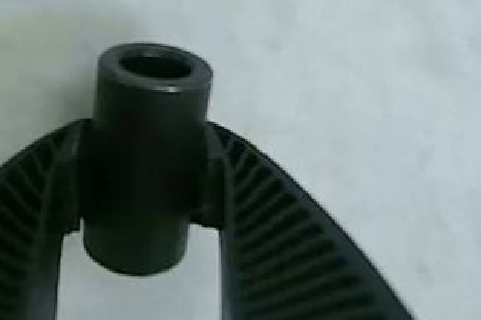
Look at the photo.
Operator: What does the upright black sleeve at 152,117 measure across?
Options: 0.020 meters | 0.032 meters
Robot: 0.020 meters
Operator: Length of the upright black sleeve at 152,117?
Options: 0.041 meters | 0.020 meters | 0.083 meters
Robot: 0.041 meters
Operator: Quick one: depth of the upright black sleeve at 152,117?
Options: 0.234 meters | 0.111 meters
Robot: 0.111 meters
